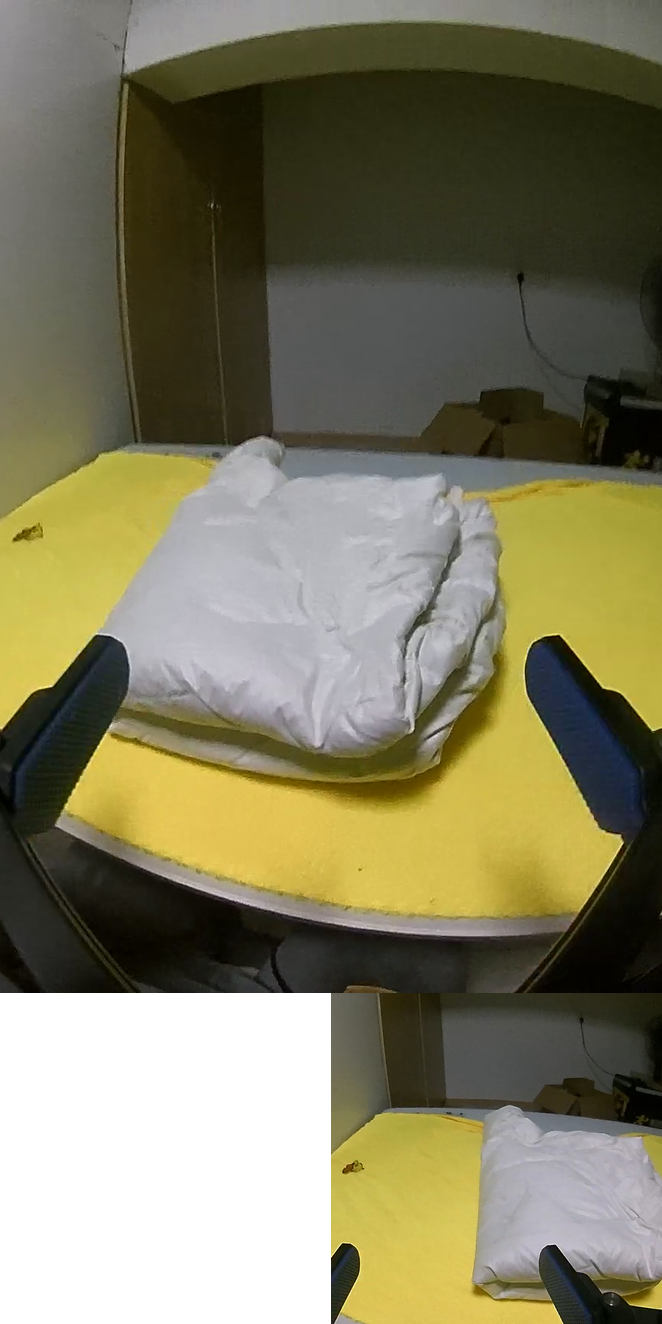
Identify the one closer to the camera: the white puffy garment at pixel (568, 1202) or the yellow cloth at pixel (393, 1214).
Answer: the white puffy garment
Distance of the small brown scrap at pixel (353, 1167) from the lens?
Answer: Looks like 54 centimetres.
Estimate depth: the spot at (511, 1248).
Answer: That's 27 centimetres.
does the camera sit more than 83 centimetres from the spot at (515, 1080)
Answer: yes
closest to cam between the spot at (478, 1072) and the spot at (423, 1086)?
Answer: The spot at (423, 1086), I think.
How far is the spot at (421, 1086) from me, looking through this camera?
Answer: That's 148 centimetres.
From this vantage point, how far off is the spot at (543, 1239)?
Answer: I'd say 27 centimetres.
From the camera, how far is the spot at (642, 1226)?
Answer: I'd estimate 25 centimetres.
